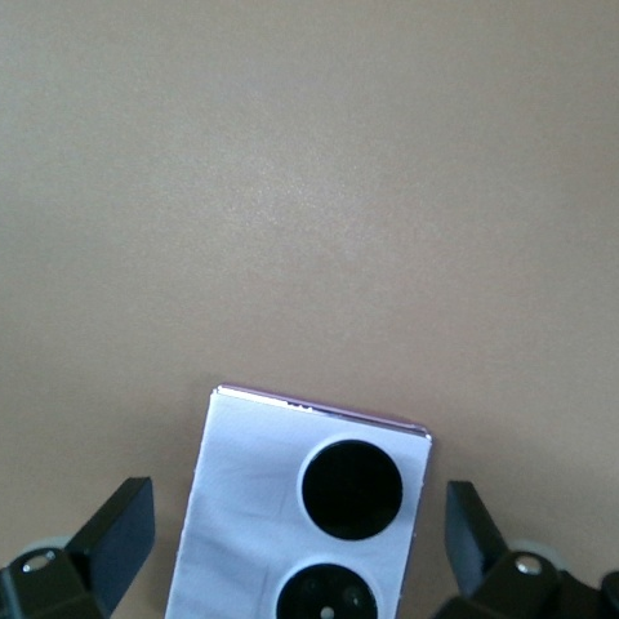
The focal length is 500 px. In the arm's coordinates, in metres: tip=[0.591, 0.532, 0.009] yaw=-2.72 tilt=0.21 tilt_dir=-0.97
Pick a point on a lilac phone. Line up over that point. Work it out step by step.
Lilac phone: at (295, 504)
Where the gripper would land: (304, 493)
Error right in the image ≈ -0.002 m
Error up in the image ≈ -0.002 m
Image right, in the arm's axes = (cos(yaw), sin(yaw)) = (cos(-2.72), sin(-2.72)) = (-0.912, -0.409)
Image up, in the arm's axes = (-sin(yaw), cos(yaw)) = (0.409, -0.912)
Move = error right · image right + error up · image up = -0.002 · (-0.912, -0.409) + (-0.002) · (0.409, -0.912) = (0.001, 0.003) m
New position = tip + move = (0.591, 0.532) + (0.001, 0.003) = (0.592, 0.535) m
Distance to move = √(0.001² + 0.003²) = 0.003 m
Lined up before the move (within 0.02 m)? 0.003 < 0.02, so yes
